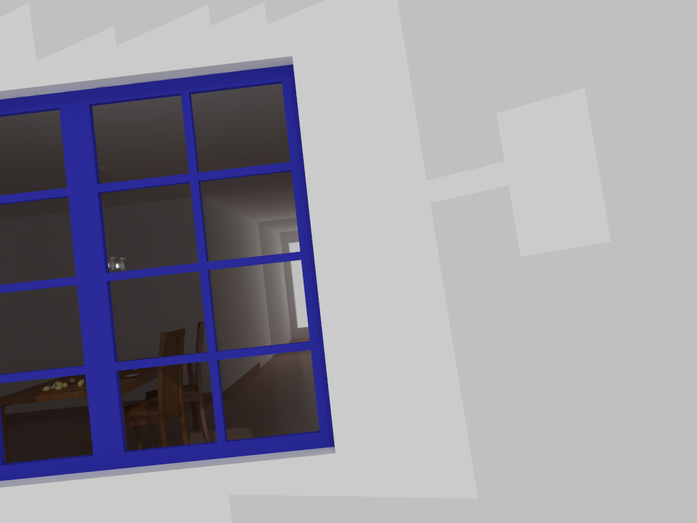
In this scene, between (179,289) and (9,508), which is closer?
(9,508)

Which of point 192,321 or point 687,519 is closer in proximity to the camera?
point 687,519

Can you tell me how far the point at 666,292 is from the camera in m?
2.12

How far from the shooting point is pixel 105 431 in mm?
2253

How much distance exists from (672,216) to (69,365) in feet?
23.5

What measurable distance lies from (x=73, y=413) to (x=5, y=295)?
5.57 ft

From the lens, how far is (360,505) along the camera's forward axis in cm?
214

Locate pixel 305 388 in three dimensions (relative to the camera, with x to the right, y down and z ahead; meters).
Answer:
(-0.53, 1.58, 7.49)

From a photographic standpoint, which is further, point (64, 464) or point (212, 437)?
point (212, 437)

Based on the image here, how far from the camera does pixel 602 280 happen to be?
6.98 feet

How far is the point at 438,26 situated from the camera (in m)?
2.16

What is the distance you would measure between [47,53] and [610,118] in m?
2.05

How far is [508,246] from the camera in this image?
2.14 meters

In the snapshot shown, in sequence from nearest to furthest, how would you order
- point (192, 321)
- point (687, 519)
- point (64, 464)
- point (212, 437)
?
1. point (687, 519)
2. point (64, 464)
3. point (212, 437)
4. point (192, 321)

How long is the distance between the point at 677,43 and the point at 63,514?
2.76 meters

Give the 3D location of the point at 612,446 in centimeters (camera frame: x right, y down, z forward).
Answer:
(93, 65, 211)

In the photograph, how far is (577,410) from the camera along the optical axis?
2.12 metres

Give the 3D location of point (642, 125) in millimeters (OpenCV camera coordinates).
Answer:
(1039, -480, 2135)

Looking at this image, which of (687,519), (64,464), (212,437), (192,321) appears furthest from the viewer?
(192,321)

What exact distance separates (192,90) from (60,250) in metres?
6.01

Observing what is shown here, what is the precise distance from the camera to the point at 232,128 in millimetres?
4424

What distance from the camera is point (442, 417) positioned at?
84.0 inches

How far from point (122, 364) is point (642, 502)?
6.35 ft
